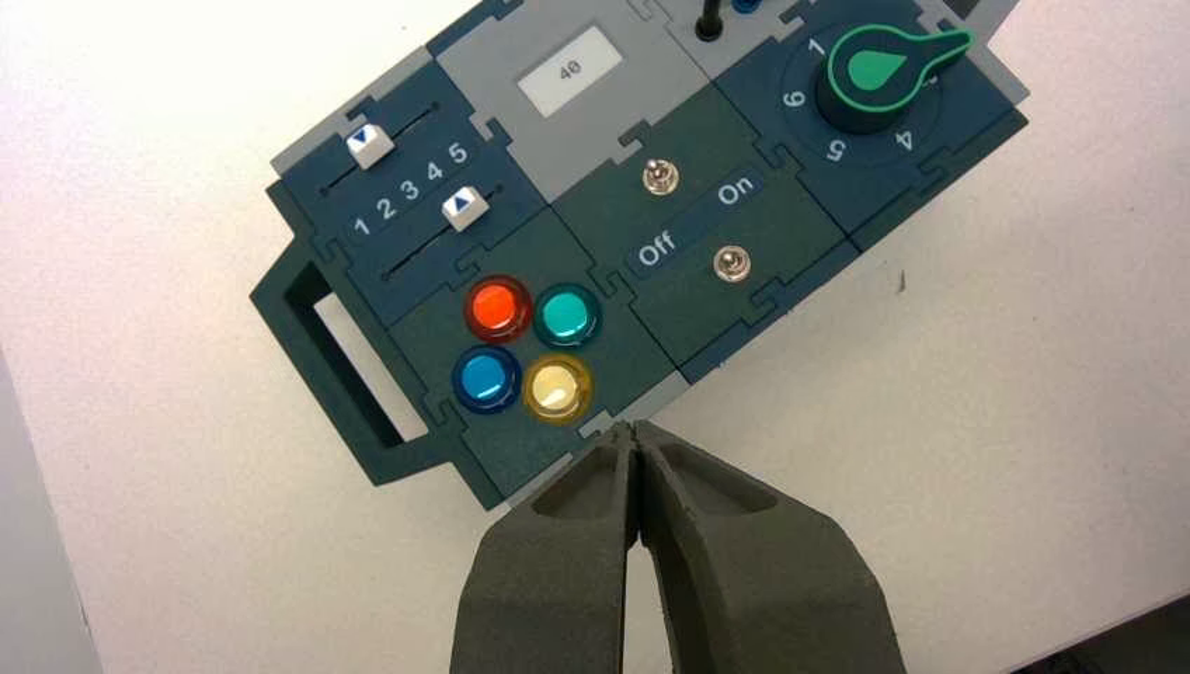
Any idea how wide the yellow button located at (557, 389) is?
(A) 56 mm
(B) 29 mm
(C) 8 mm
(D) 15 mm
(B) 29 mm

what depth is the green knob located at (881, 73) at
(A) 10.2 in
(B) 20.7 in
(A) 10.2 in

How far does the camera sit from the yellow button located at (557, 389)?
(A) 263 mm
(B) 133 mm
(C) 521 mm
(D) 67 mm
(A) 263 mm

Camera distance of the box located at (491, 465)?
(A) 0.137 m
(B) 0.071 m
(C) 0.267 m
(C) 0.267 m

